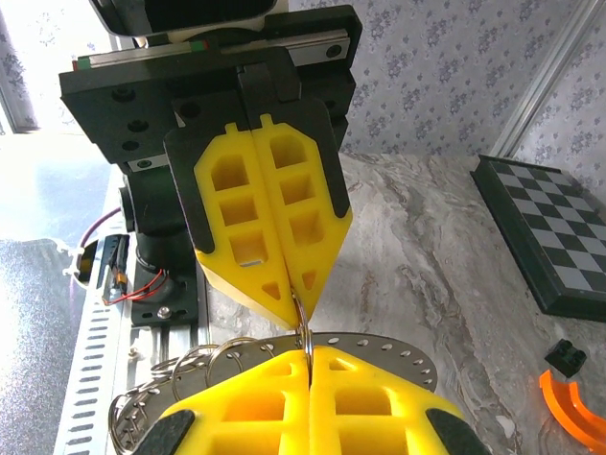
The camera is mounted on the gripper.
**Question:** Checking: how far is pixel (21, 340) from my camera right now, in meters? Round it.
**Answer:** Roughly 0.37 m from the viewpoint.

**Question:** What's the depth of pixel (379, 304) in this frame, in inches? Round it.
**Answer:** That's 19 in.

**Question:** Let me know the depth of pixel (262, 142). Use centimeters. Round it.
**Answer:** Depth: 12 cm.

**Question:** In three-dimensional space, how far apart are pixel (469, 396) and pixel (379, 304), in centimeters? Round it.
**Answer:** ~14 cm

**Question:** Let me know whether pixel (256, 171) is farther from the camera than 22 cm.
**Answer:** nope

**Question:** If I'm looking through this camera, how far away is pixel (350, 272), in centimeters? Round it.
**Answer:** That's 51 cm.

